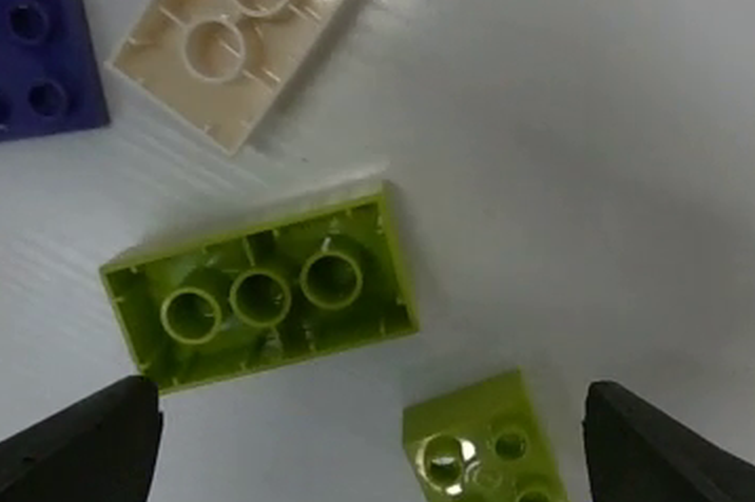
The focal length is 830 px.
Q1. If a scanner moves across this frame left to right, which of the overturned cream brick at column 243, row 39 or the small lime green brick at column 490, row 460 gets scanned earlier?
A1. the overturned cream brick

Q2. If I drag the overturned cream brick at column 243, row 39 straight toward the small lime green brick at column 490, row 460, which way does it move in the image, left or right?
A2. right

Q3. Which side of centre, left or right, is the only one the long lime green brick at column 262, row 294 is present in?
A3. left

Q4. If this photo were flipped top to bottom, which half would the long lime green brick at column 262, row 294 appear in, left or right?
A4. left

